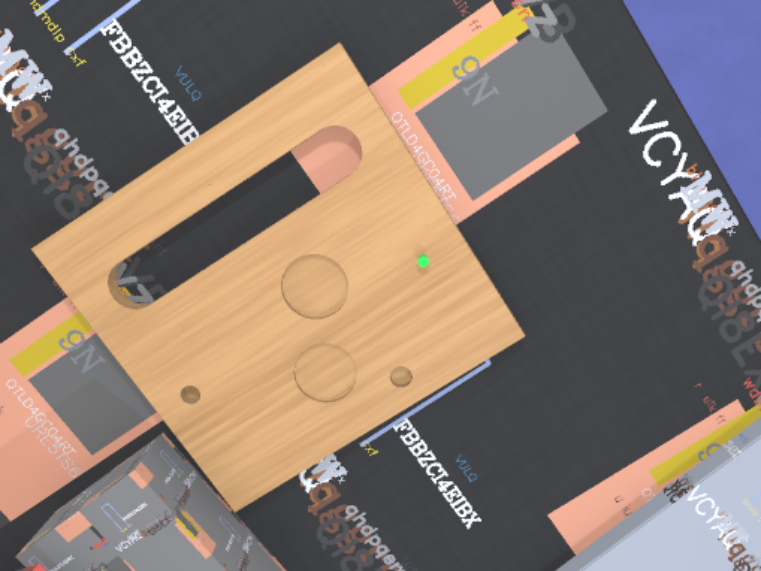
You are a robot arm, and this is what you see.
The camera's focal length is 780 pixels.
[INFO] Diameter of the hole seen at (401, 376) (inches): 0.5 inches
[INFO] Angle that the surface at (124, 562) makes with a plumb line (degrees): 90 degrees
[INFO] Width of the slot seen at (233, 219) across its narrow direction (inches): 1.2 inches
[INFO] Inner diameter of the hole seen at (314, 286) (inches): 1.5 inches
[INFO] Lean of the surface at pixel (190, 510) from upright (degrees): 0 degrees
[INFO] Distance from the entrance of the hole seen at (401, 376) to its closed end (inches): 0.2 inches
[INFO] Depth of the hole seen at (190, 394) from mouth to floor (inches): 0.3 inches
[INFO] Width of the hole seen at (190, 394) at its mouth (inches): 0.5 inches
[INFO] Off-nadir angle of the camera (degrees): 13 degrees
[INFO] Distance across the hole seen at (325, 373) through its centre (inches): 1.5 inches
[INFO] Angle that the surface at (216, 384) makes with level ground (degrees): 0 degrees
